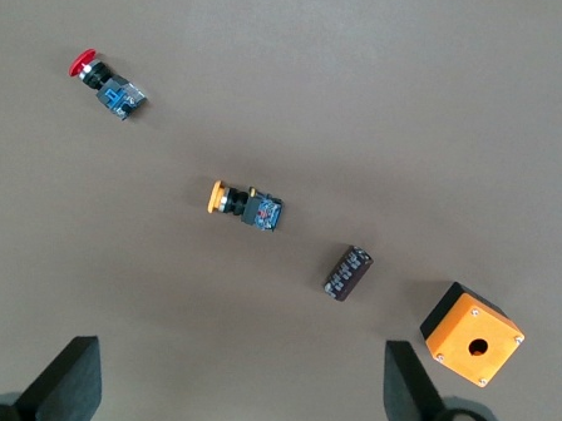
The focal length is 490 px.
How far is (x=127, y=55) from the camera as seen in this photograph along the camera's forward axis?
53.1 centimetres

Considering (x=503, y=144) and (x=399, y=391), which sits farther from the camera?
(x=503, y=144)

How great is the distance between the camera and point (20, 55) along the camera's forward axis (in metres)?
0.535

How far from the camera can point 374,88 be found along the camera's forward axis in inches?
20.99

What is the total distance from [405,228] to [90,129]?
0.387m

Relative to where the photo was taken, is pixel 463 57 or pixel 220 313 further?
pixel 220 313

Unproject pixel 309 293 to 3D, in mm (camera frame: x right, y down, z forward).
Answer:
(35, 102, 606)

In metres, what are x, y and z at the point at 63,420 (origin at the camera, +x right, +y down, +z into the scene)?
(-0.056, 0.054, 0.128)

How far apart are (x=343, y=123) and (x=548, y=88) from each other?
0.756ft

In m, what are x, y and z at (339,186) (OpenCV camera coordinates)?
(0.068, -0.029, 0.566)

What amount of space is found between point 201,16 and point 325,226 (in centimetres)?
27.7

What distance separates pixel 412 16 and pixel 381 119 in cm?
11.5

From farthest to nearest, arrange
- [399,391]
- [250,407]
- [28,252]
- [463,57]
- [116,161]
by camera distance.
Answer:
[250,407]
[28,252]
[116,161]
[463,57]
[399,391]

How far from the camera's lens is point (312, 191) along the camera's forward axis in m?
0.569

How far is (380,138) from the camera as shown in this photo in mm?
549

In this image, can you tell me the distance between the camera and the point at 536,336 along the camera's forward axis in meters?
0.613

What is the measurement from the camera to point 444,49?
1.703ft

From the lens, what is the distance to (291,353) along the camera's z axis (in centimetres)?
63.1

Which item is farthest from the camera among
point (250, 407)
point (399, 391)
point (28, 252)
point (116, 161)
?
point (250, 407)

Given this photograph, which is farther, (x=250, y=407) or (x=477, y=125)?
(x=250, y=407)

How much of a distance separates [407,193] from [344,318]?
6.90 inches

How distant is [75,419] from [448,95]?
1.641ft

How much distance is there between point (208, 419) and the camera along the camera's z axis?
663 mm
